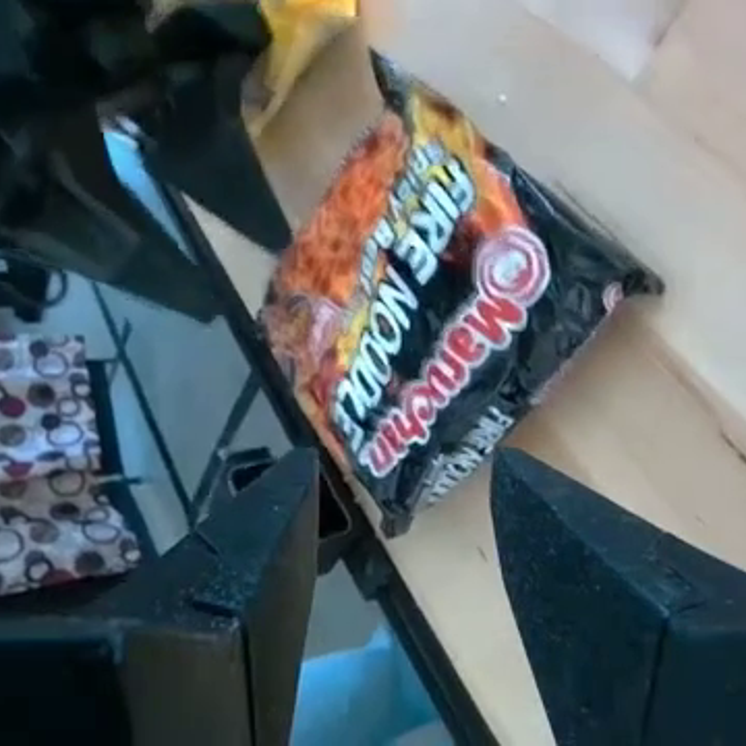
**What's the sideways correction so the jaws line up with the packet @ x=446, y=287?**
0.02 m to the right

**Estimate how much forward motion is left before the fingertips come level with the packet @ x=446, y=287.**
approximately 0.11 m

